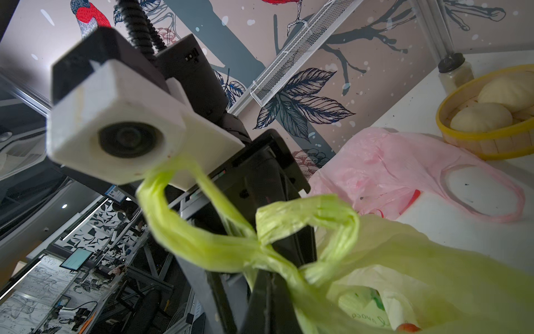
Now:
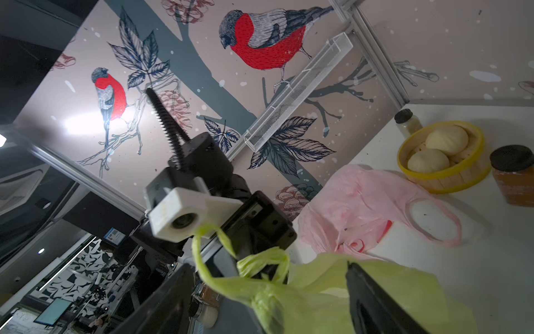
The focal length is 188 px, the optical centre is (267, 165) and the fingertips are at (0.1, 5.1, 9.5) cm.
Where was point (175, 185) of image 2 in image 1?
[113, 58]
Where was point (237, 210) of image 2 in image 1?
[235, 154]
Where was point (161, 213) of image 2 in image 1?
[72, 108]
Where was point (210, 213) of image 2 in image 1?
[190, 141]
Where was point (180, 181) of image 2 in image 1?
[130, 60]
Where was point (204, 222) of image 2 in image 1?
[176, 157]
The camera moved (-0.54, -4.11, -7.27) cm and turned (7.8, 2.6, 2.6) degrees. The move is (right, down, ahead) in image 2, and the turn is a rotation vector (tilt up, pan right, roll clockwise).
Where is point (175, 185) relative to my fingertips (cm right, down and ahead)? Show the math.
Match in image 1: (113, 58)
Lens distortion: small
Corrected for the turn = (113, 58) rotated by (-7.8, -2.6, -2.6) degrees = (105, 93)
Shift in y = 93 - 185 = -92 px
Pixels from centre = 93 - 165 = -72 px
Depth = (focal length * move down - pixels from centre * move ahead) / shift = (188 * (-4.11) - (-72) * (-7.27)) / (-92) = (-772.68 - 523.44) / (-92) = -1296.12 / (-92) = 14.1 cm
Right of the camera = (x - centre x) * depth / focal length = (175 - 267) * 14.1 / 188 = -6.9 cm
Down from the camera = (y - centre y) * depth / focal length = (185 - 165) * 14.1 / 188 = 1.5 cm
Offset = (right, down, depth) - fingertips = (-6.9, 1.5, 14.1) - (0.1, 5.1, 9.5) = (-7.0, -3.6, 4.6) cm
Between the fingers? no
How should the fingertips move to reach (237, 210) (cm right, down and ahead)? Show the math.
Match in image 1: (235, 154)
Lens distortion: small, but non-square pixels can throw off triangulation
Depth ~ 20.5 cm
Right of the camera ~ -3.4 cm
Down from the camera ~ 4.7 cm
Offset = (right, down, depth) - fingertips = (-3.4, 4.7, 20.5) - (0.1, 5.1, 9.5) = (-3.5, -0.4, 11.0) cm
Between the fingers? no
